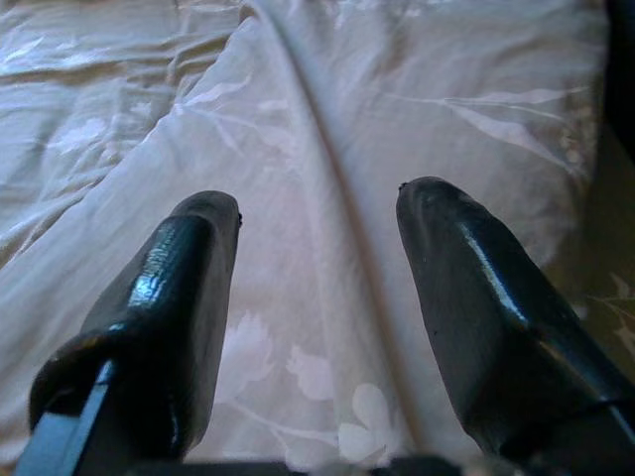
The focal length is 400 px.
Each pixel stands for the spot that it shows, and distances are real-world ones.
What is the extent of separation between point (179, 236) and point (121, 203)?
0.255 metres

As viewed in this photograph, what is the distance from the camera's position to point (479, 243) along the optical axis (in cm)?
6.7

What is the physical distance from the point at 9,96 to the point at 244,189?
477 mm

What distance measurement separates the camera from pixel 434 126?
0.937 feet

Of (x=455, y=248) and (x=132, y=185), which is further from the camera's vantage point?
(x=132, y=185)

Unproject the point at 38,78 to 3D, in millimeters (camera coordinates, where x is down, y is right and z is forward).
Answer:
(-218, -396, 561)

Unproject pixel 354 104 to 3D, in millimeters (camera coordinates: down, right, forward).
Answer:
(-100, 29, 311)

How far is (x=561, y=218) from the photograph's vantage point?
0.795 feet

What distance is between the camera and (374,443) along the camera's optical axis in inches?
7.17

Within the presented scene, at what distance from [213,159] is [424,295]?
0.258 metres

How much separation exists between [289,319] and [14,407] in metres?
0.156

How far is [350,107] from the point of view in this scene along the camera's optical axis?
0.310 m

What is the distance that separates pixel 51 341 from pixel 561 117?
1.193 feet

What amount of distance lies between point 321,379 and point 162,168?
8.23 inches

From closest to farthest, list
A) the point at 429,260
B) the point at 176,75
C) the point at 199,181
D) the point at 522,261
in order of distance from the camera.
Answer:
the point at 522,261 < the point at 429,260 < the point at 199,181 < the point at 176,75

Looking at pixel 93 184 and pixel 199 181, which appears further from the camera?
pixel 93 184

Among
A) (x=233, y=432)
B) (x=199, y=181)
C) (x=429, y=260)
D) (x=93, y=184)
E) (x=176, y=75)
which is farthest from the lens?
(x=176, y=75)

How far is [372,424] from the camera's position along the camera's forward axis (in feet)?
0.612

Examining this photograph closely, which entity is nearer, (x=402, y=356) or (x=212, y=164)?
(x=402, y=356)

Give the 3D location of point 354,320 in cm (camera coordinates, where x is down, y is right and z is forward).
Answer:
(4.8, 2.0, 21.5)

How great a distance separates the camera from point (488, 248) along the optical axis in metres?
0.065

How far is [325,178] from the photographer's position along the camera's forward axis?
27.5 centimetres

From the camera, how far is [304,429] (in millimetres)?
190
